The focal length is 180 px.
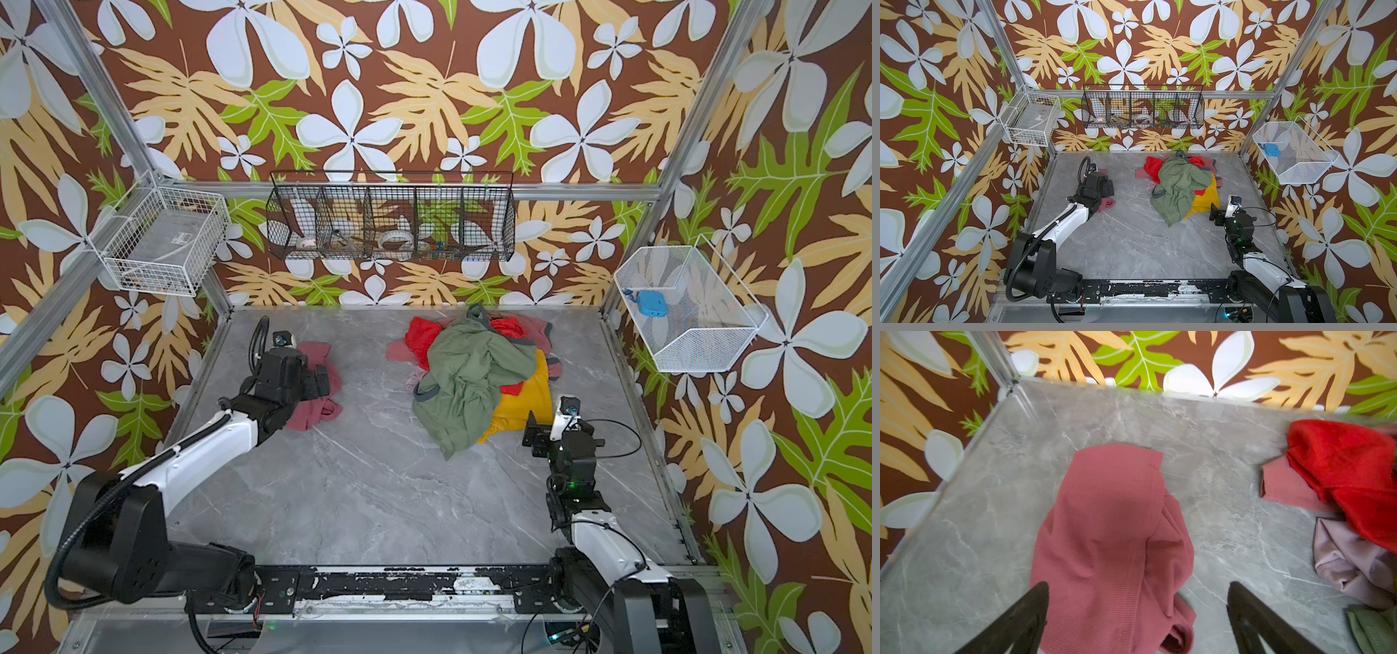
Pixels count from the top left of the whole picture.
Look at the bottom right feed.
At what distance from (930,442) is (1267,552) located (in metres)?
0.55

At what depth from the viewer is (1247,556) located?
24.3 cm

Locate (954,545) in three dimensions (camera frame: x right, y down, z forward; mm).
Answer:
(-246, 69, 243)

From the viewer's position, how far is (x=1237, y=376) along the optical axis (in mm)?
364

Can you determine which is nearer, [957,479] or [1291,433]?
[957,479]

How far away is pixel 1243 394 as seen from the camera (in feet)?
1.29

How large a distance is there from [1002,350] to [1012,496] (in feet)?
1.03

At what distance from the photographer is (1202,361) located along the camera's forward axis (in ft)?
1.15

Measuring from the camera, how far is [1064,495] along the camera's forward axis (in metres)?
0.21

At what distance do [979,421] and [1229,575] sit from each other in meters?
0.54

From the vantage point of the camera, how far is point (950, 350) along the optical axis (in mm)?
319

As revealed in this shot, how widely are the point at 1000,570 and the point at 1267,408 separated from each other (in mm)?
521

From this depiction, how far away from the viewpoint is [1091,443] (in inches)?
12.64

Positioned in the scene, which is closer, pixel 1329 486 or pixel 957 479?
pixel 1329 486

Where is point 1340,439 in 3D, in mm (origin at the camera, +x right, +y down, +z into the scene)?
(293, -68, 261)

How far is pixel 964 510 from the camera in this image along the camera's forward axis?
26.5cm

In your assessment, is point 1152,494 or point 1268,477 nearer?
point 1152,494
